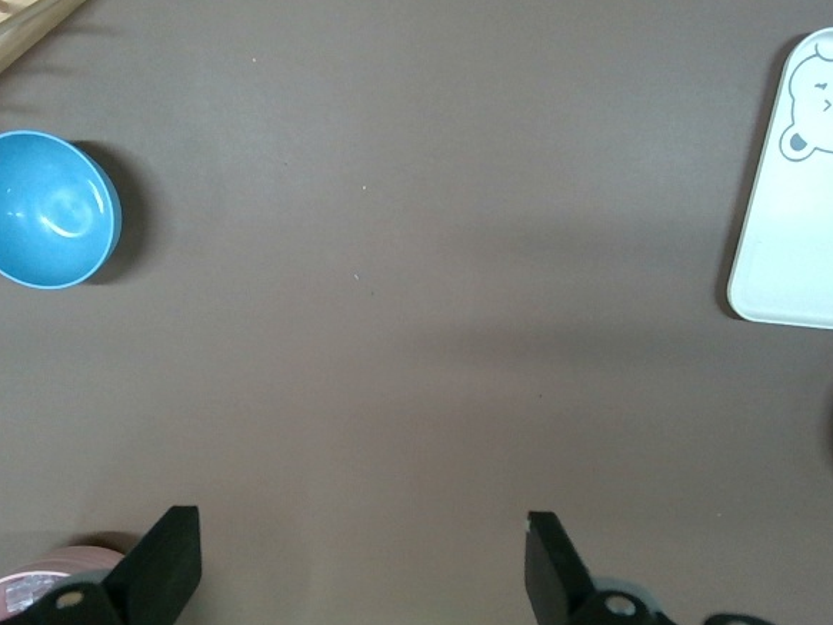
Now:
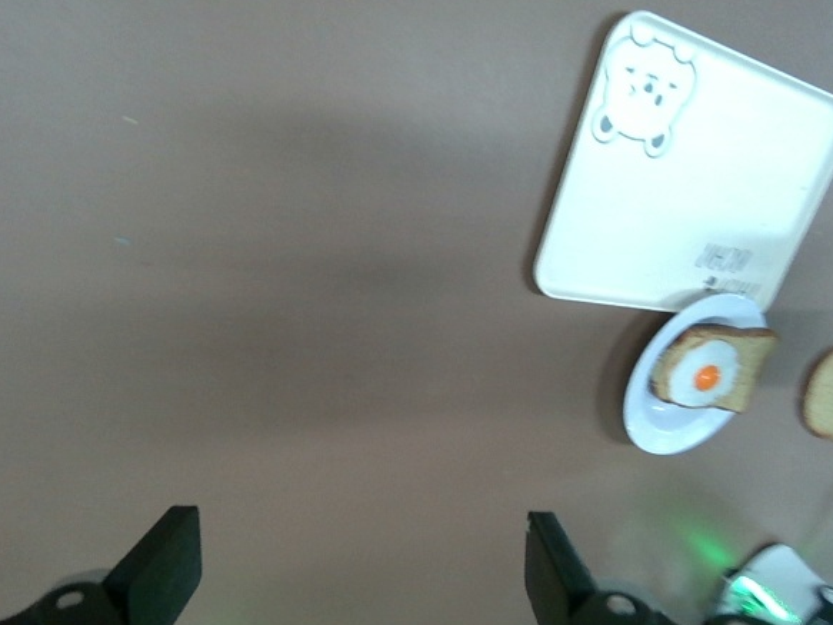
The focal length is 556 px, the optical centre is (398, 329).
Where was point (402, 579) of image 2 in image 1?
hidden
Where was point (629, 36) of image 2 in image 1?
[815, 54]
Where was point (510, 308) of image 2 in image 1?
[704, 332]
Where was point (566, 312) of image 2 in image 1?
[772, 337]
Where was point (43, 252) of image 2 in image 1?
[307, 285]
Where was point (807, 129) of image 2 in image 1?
out of view
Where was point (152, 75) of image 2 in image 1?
[382, 153]
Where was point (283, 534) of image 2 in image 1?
[482, 542]
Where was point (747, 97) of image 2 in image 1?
out of view
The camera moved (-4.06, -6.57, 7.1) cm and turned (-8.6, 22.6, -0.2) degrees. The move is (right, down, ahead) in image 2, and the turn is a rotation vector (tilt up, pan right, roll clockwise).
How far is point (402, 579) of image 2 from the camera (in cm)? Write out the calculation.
Match in image 1: hidden, so can't triangulate
Depth ≈ 65.8 cm
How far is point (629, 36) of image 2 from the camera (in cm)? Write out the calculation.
Match in image 1: (815, 54)
Lens distortion: small
Without the rotation = (815, 54) rotated by (8.6, -22.6, 0.2) degrees = (559, 6)
Disparity in x = 559 - 629 = -70 px
Pixels from centre = 559 - 398 = 161 px
Depth = (focal length × move right - pixels from centre × move ahead) / disparity = (556 × (-4.06) - 161 × 7.1) / (-70) = (-2257.36 - 1143.1) / (-70) = -3400.46 / (-70) = 48.6 cm
